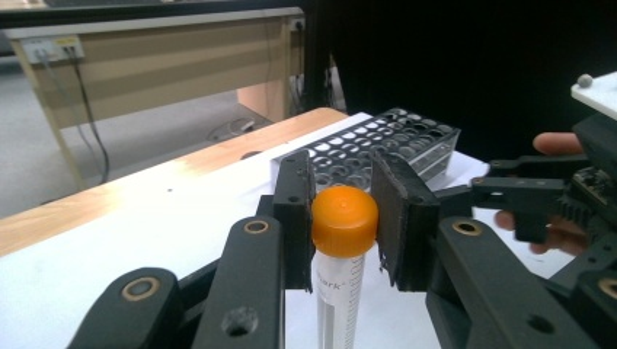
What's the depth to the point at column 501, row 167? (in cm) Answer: ~21.4 cm.
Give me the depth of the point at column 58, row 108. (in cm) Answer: ~124.0 cm.
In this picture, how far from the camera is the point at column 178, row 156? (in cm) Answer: ~178.8 cm.
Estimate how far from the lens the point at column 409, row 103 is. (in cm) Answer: ~130.2 cm.
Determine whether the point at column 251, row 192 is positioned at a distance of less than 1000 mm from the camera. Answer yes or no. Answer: Yes.
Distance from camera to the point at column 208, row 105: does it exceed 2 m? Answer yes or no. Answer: Yes.
